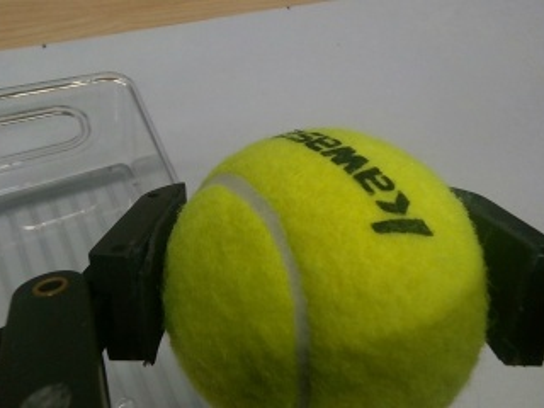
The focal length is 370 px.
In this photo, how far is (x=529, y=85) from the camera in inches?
15.37

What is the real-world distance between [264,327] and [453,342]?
0.03m

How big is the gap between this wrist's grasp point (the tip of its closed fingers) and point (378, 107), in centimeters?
22.9

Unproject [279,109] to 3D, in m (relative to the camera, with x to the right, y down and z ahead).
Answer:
(0.006, -0.071, 0.278)

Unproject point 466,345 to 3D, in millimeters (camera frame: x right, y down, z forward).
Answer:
(34, 25, 64)

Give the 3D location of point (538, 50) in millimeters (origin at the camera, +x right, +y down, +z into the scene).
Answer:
(309, -179, 426)

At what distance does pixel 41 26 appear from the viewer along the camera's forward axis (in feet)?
0.83

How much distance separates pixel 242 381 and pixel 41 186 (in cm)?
19.2

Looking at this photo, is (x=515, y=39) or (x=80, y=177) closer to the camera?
(x=80, y=177)

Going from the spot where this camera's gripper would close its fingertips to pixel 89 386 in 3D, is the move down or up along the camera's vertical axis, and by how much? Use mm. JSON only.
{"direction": "down", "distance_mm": 18}

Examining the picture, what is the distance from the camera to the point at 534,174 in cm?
33.2

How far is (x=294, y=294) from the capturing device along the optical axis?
59 millimetres

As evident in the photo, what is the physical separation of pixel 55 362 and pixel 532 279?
8.5 centimetres

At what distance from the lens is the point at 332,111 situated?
292 millimetres

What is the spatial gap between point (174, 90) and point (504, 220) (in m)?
0.23

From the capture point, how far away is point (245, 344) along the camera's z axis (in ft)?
0.20

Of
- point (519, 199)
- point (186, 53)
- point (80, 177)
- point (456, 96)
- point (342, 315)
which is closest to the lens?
point (342, 315)

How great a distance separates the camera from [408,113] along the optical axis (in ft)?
1.04

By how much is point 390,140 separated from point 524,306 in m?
0.24

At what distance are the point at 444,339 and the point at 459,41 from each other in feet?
1.37

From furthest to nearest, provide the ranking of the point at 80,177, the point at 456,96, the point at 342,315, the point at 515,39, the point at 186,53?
the point at 515,39 > the point at 456,96 > the point at 186,53 > the point at 80,177 > the point at 342,315

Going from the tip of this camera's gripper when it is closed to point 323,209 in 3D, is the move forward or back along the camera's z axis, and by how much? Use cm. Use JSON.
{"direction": "back", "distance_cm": 5.1}

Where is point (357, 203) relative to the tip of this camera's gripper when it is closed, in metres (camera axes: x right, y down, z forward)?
(0.005, -0.007, -0.050)

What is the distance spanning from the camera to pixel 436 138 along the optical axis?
12.39 inches

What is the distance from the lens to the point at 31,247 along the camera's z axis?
191mm

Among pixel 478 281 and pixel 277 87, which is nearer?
pixel 478 281

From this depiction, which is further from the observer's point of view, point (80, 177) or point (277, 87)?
point (277, 87)
